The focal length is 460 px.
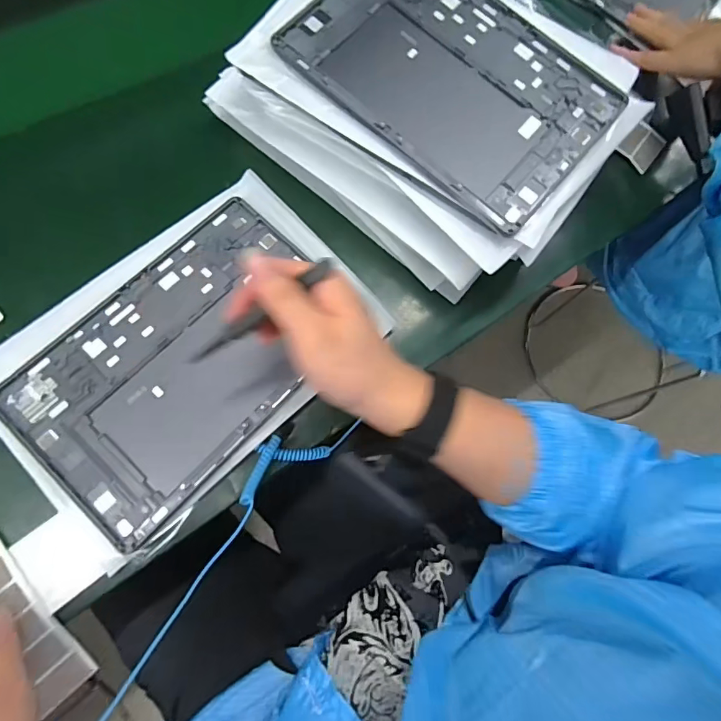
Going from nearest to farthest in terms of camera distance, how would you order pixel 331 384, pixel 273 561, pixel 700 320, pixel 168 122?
pixel 331 384 < pixel 168 122 < pixel 273 561 < pixel 700 320

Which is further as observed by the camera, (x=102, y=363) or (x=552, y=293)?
(x=552, y=293)

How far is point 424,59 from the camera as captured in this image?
36.6cm

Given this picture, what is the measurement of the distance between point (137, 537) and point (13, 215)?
0.301 metres

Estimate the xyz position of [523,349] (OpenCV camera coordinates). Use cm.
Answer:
(41.9, -3.5, 114.9)

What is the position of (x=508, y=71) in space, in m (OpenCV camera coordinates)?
(0.126, -0.246, 0.364)

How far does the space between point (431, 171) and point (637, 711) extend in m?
0.332

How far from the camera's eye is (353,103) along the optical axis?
0.358 meters

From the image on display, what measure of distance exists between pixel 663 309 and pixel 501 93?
1.548ft

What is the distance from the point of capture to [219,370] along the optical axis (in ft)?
1.252

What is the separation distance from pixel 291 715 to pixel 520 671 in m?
0.157

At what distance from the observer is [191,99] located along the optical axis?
453mm

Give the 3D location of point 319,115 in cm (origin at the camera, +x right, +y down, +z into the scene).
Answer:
(-3.2, -20.0, 35.9)

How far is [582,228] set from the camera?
45.3cm

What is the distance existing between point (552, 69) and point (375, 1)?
16.2 centimetres

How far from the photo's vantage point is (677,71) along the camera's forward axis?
0.432 meters

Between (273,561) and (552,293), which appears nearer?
(273,561)

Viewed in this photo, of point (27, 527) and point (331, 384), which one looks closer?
point (331, 384)

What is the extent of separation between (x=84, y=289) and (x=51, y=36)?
29.5 cm

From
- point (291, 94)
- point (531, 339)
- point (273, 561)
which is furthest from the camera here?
point (531, 339)

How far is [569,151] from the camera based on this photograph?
352 millimetres

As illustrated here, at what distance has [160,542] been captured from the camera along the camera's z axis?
360mm

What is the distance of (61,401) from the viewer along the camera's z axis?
0.378 meters
